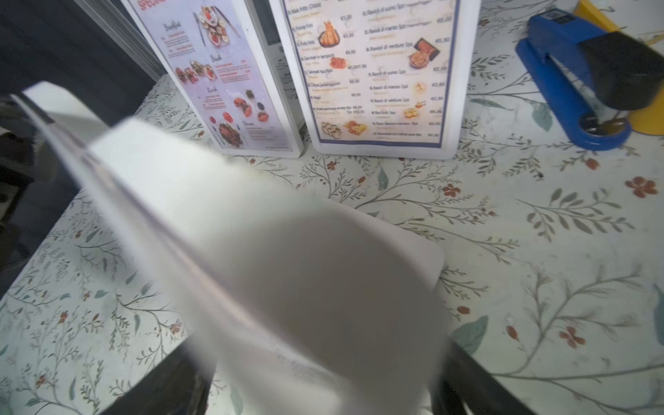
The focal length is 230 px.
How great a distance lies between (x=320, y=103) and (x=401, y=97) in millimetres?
90

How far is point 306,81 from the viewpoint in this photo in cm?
25.4

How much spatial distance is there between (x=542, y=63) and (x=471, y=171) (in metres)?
0.138

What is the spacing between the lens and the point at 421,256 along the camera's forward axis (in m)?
0.214

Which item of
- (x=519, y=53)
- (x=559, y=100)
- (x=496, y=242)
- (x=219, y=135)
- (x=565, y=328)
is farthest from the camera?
(x=219, y=135)

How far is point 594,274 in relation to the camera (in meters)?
0.168

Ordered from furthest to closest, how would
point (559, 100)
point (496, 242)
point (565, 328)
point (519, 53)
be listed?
point (519, 53) → point (559, 100) → point (496, 242) → point (565, 328)

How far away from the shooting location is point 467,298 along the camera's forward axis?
7.42 inches

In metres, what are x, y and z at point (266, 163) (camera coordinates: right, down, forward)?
(-0.084, -0.057, 0.352)

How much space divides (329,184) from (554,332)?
0.227m

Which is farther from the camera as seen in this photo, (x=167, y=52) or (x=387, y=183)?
(x=167, y=52)

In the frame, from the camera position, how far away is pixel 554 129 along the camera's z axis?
0.223 m

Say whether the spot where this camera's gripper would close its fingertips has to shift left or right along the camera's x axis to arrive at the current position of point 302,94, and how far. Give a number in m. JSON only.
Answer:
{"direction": "left", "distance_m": 0.022}

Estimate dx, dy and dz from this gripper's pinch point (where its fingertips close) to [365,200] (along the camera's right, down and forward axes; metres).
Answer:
(0.048, -0.055, 0.168)

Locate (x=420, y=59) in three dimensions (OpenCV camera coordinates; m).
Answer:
(0.083, -0.114, 0.197)

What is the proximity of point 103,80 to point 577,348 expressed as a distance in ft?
3.115

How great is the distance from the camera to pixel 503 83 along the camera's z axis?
26.6 centimetres

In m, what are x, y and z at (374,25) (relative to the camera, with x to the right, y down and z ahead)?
(0.044, -0.139, 0.195)

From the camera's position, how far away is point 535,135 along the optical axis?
8.95 inches

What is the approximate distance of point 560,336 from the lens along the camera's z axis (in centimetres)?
16.0

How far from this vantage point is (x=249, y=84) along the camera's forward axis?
0.274m

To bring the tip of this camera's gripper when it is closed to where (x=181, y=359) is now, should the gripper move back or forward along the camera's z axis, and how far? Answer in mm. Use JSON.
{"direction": "back", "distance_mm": 22}

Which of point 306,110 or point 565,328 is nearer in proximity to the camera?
point 565,328

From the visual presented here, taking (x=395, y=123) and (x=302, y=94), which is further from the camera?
(x=302, y=94)

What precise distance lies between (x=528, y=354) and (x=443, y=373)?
14.0cm

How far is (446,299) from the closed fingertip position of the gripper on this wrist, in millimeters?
144

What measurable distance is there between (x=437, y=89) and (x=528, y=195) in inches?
4.70
